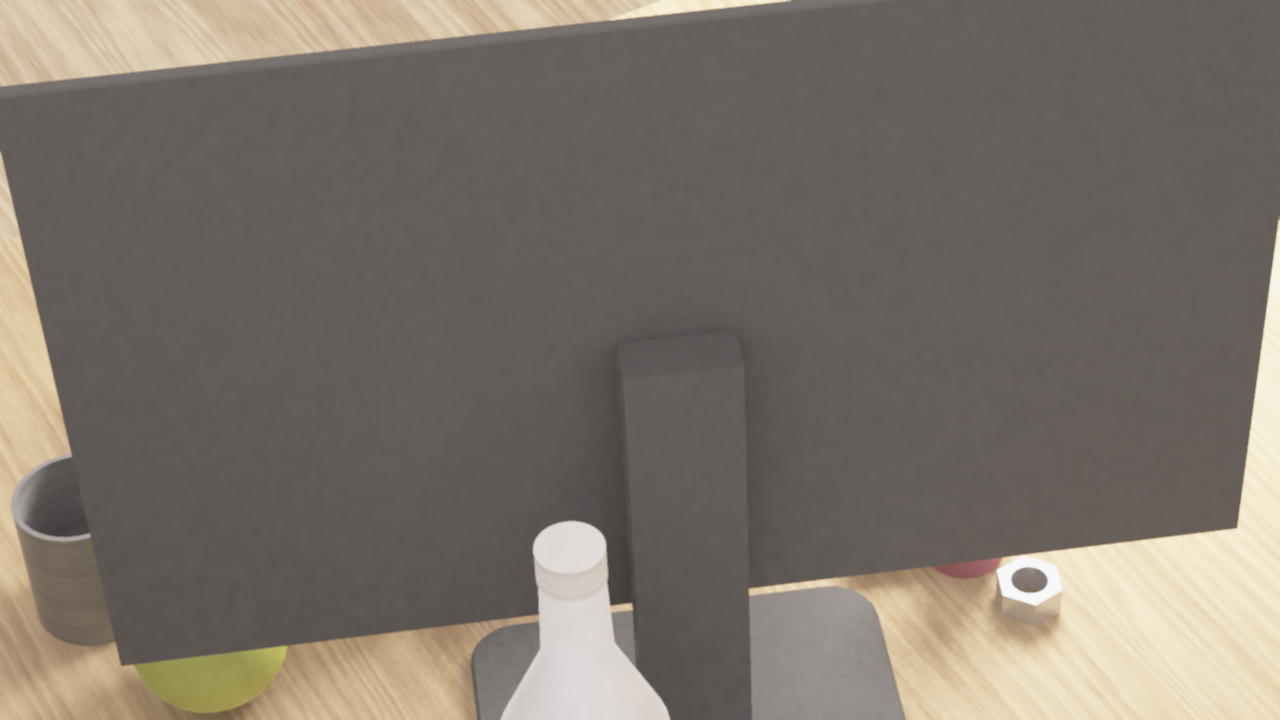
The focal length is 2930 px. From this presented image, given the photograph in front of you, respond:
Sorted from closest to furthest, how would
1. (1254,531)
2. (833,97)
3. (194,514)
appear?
(833,97) → (194,514) → (1254,531)

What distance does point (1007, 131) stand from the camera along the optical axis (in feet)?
4.211

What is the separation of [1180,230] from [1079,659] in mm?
309

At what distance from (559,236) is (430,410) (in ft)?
0.376

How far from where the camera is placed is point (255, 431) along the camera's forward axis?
1342 mm

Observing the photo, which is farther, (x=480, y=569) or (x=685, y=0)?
(x=685, y=0)

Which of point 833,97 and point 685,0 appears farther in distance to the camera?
point 685,0

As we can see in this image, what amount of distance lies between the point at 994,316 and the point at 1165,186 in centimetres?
10.0

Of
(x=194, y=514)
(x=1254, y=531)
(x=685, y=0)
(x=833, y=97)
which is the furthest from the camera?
(x=685, y=0)

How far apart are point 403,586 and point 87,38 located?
1.846 meters

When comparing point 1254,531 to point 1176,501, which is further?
point 1254,531

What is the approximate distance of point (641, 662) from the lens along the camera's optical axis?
1.440 m

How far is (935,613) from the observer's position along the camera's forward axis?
5.191 ft

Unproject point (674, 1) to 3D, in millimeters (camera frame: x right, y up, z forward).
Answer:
(24, 247, 2020)

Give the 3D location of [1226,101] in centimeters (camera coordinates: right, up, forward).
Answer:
(25.8, 11.4, 128.8)

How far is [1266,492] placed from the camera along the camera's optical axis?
1641mm

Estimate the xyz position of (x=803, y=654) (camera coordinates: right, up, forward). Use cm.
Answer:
(8.7, -15.6, 155.1)

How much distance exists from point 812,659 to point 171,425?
39.4 centimetres

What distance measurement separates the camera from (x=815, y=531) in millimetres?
1433

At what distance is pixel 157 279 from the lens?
50.25 inches

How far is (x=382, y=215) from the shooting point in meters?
1.269

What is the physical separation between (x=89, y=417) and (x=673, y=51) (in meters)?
0.319

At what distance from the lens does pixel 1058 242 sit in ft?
4.363
